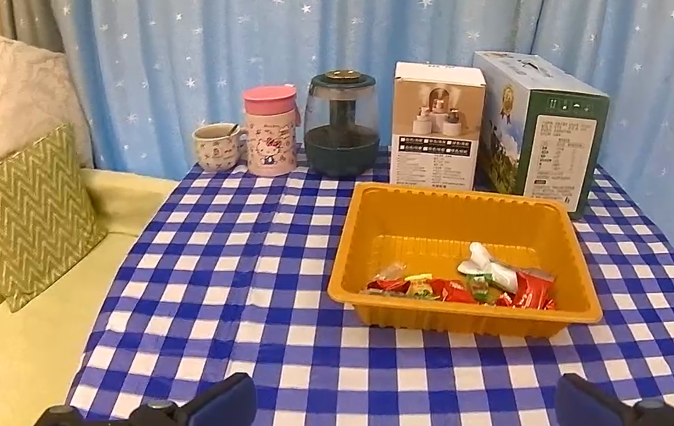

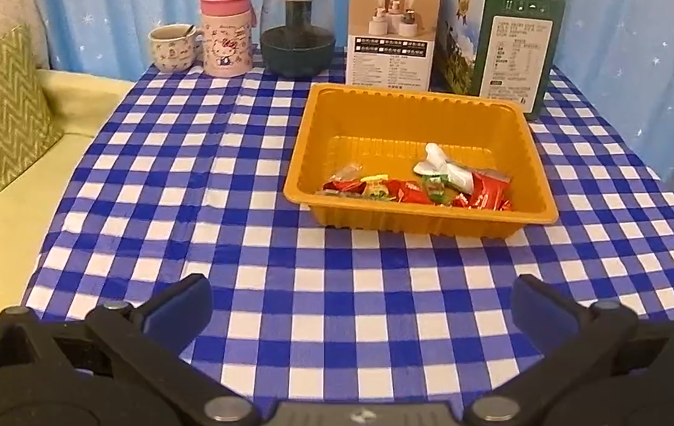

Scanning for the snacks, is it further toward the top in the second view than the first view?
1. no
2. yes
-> 2
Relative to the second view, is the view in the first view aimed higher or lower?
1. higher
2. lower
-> 1
